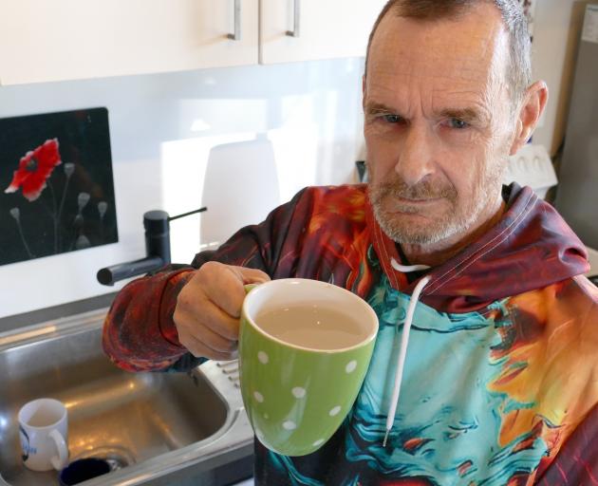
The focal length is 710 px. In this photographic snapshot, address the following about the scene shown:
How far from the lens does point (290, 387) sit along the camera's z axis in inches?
23.1

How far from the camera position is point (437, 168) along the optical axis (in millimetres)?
821

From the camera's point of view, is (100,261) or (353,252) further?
(100,261)

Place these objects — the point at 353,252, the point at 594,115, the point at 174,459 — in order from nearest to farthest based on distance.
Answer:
the point at 353,252
the point at 174,459
the point at 594,115

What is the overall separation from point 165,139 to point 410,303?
2.79 ft

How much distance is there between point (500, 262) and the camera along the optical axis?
849mm

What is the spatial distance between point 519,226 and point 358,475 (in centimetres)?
37

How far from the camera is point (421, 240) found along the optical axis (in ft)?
2.79

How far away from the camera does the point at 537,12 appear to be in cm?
193

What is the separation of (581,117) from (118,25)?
1.43m

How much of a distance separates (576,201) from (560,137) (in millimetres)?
219

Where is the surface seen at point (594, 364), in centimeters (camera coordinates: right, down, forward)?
(33, 14, 79)

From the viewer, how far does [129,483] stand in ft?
3.70

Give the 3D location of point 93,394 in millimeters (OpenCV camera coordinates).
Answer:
(-456, 336, 1574)

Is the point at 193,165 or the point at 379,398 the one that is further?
the point at 193,165

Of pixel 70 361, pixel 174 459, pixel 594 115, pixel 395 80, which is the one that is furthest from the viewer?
pixel 594 115

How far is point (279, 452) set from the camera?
2.20 ft

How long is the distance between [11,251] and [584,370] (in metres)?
1.11

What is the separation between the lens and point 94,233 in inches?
59.8

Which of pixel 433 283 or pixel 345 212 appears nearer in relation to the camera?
pixel 433 283

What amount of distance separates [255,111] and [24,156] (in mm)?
518

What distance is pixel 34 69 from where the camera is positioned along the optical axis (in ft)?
3.32

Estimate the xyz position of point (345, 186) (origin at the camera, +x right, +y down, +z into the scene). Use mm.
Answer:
(69, -85, 1066)
